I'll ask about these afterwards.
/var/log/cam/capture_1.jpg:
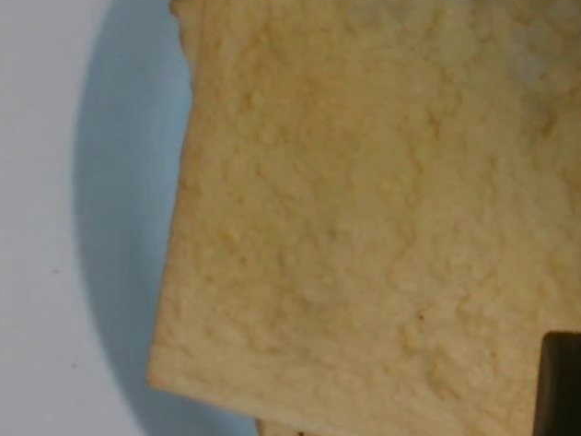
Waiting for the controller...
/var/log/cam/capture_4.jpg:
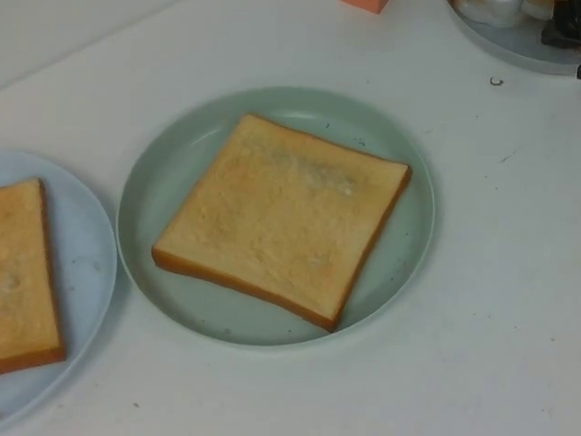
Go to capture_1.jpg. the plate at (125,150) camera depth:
8.0 in
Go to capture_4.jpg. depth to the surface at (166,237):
19.6 in
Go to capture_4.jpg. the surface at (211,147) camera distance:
21.8 in
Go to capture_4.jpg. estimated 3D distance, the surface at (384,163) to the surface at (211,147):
4.5 in
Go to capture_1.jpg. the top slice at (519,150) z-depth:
6.2 in
